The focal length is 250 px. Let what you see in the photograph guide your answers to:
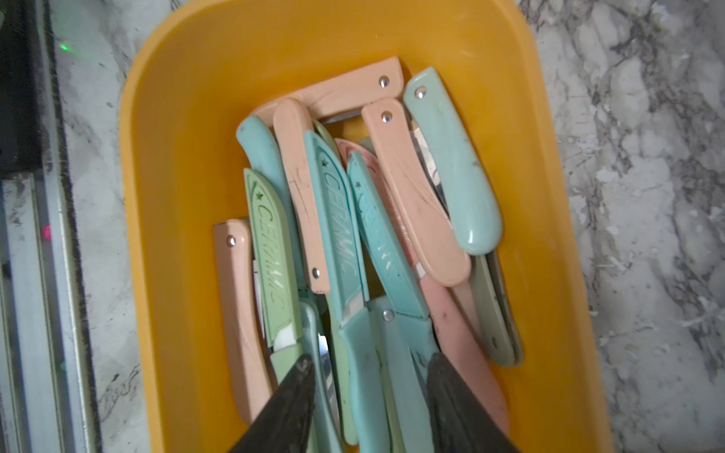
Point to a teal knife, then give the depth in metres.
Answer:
(358,353), 0.128 metres

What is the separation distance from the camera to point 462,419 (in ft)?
0.21

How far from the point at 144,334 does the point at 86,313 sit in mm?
123

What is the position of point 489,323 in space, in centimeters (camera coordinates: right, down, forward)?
(6.3, 4.6, 12.7)

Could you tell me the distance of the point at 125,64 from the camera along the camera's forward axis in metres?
0.17

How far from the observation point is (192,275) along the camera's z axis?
0.12m

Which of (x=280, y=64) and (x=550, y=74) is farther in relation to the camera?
(x=550, y=74)

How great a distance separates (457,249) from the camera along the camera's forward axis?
0.12 meters

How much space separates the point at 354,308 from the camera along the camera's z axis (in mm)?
129

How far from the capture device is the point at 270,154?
134mm

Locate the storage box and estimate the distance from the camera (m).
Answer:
[176,157], 0.117 m

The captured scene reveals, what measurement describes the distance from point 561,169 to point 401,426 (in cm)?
13.8

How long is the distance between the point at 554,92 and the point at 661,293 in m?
0.13

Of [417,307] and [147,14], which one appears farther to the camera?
[147,14]

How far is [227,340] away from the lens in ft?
0.42

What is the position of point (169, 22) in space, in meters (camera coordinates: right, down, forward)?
(-0.077, -0.074, 0.100)

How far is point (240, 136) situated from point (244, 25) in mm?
47

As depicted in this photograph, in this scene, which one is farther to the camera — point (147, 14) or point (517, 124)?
point (147, 14)

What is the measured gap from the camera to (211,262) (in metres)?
0.13
